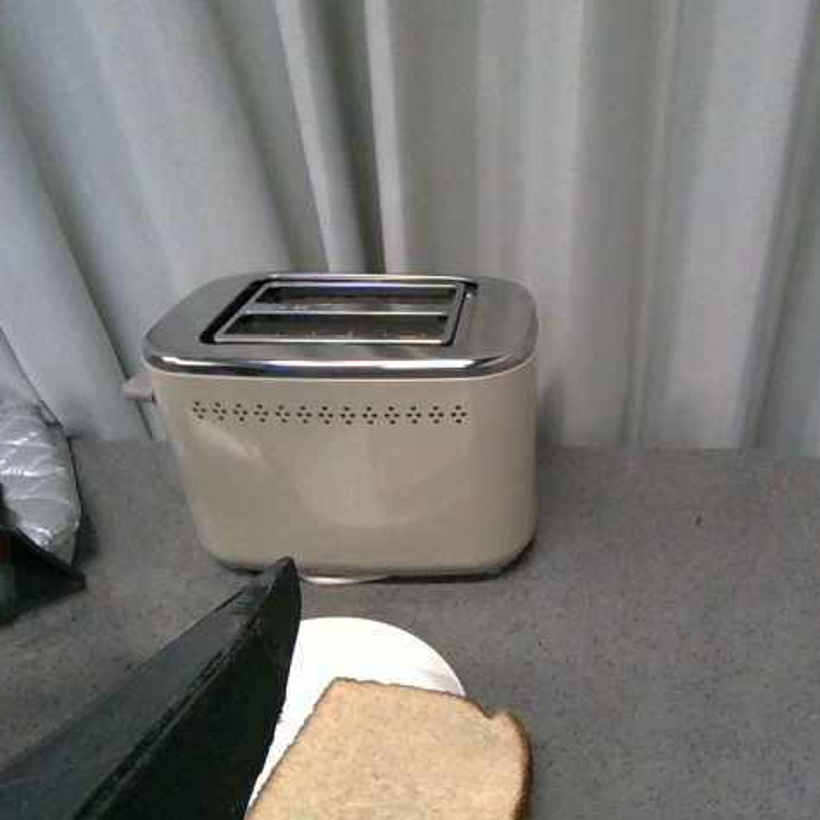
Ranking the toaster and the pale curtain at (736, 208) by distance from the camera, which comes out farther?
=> The pale curtain is farther.
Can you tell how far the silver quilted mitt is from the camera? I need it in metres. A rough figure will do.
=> I'd estimate 0.56 m.
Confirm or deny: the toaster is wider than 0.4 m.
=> no
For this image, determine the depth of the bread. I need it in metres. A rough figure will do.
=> It's 0.36 m away.
